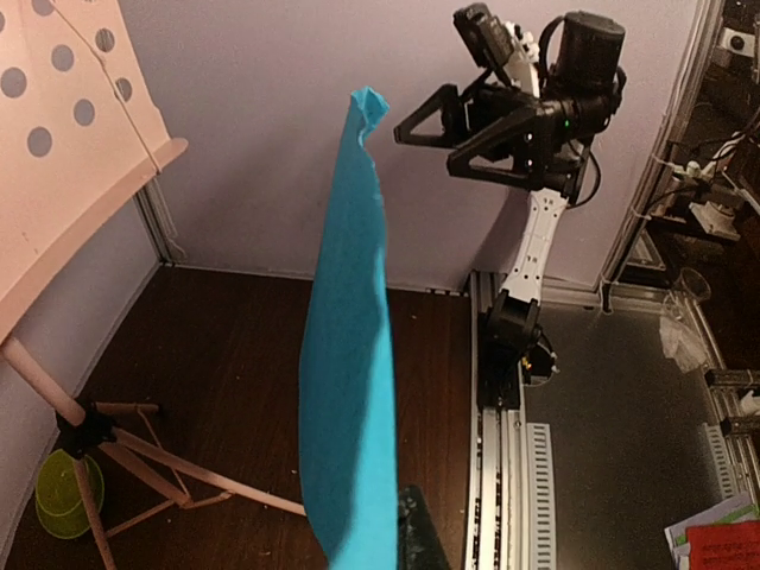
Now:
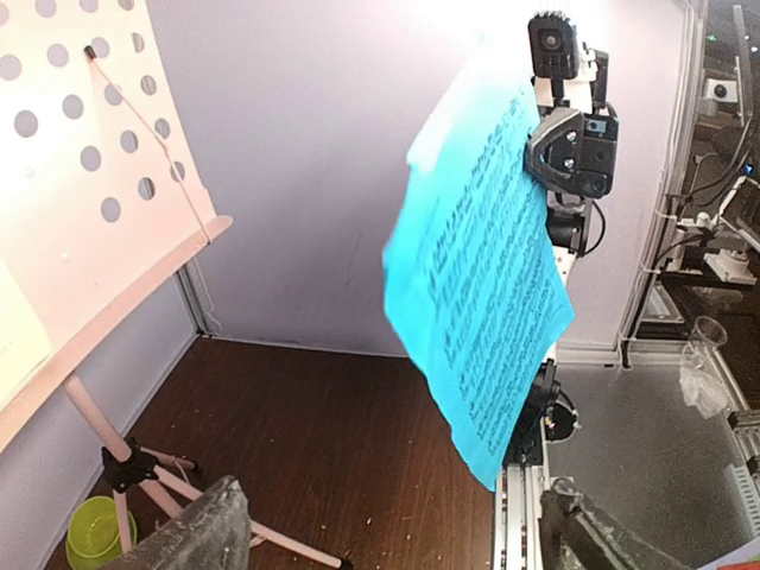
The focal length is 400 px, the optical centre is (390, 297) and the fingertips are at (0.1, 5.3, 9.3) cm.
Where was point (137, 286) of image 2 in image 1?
[73, 231]
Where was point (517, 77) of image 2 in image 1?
out of view
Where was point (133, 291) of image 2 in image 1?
[69, 237]
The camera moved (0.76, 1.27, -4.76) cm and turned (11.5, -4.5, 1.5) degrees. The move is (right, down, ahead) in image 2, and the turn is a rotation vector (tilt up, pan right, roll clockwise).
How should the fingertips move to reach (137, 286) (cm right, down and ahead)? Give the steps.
Match in image 1: (73, 231)
Lens distortion: too large to triangulate
Estimated depth ≈ 26.7 cm
Right of the camera ≈ -19.6 cm
Down from the camera ≈ -0.8 cm
Offset = (right, down, depth) - fingertips = (-19.6, -0.8, 26.7) - (0.1, 5.3, 9.3) = (-19.7, -6.1, 17.4) cm
Between the fingers? no
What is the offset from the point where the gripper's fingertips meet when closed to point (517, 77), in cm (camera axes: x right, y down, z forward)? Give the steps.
Match in image 1: out of view, so can't triangulate
Estimated depth ≈ 18.7 cm
Right of the camera ≈ 6.9 cm
Down from the camera ≈ -11.9 cm
Offset = (right, down, depth) - fingertips = (6.9, -11.9, 18.7) - (0.1, 5.3, 9.3) = (6.8, -17.2, 9.4) cm
Between the fingers? no
